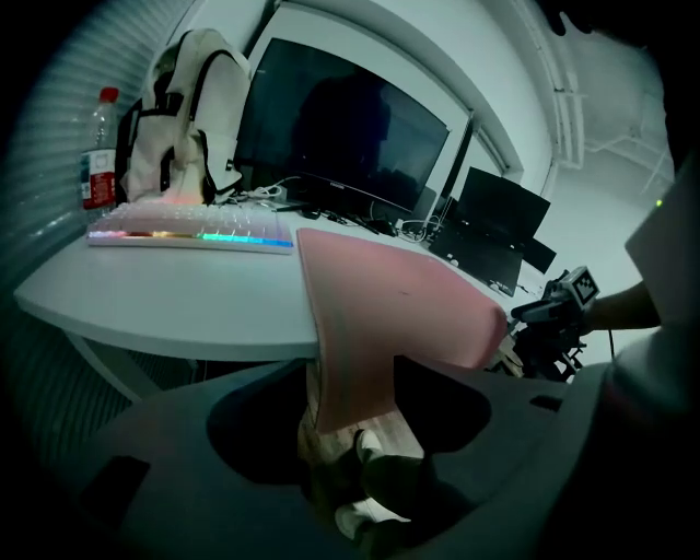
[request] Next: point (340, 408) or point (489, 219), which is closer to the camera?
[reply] Point (340, 408) is nearer.
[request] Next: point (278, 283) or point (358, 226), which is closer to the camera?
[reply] Point (278, 283) is nearer.
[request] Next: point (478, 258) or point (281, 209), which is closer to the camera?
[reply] Point (281, 209) is nearer.
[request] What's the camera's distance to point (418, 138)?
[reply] Depth: 41.8 cm.
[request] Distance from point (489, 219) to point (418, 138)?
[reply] My estimate is 45.3 cm.
